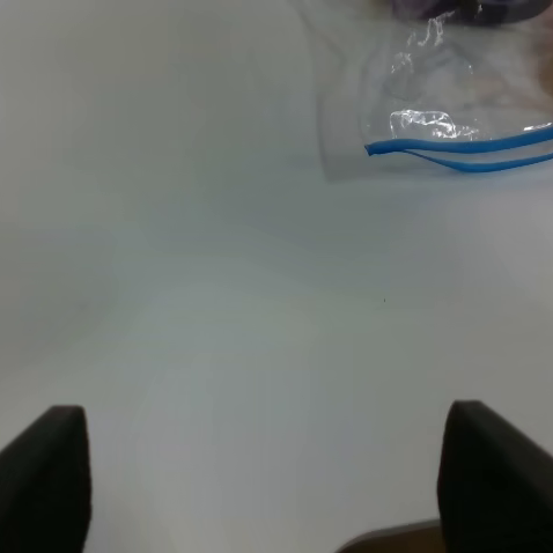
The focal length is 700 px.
For the next grasp on the blue zip strip @ <395, 145>, shift left or shift right? Use a full sentence.
To reach the blue zip strip @ <395, 145>, the hand has to go right.
With 0.2 m more along my pointing direction, would I still be short of the blue zip strip @ <395, 145>? Return a boolean.
true
